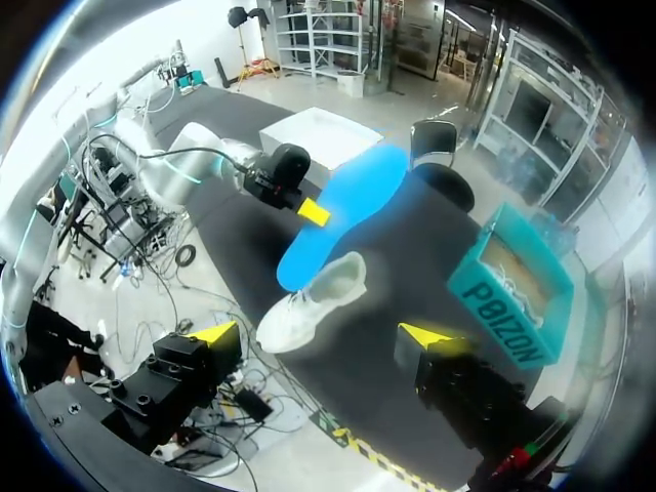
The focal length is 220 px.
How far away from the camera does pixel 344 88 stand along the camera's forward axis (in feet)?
8.64

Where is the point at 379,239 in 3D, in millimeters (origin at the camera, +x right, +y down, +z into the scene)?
(162, -25, 584)

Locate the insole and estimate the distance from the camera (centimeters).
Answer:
(344, 209), 28.7 centimeters

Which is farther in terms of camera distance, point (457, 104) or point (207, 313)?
point (457, 104)

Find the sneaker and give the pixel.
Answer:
[312,301]

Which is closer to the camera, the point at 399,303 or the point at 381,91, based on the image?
the point at 399,303

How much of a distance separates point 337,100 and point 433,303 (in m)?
3.12

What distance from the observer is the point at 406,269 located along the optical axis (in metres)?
0.54

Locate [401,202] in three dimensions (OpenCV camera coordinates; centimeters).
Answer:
(25.4, -14.6, 64.5)

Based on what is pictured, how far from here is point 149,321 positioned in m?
1.22

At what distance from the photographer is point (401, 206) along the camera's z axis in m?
0.64

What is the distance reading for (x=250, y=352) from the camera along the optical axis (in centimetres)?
104.3

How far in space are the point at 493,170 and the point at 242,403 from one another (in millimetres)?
3149

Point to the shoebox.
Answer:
[514,286]

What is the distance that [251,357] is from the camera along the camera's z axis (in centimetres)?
102.9

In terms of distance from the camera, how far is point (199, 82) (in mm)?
1736

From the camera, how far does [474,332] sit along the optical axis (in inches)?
17.21

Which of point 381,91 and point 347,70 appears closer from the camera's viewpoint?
point 347,70

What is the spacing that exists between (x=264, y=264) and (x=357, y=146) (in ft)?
1.53

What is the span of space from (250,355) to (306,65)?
16.571 ft
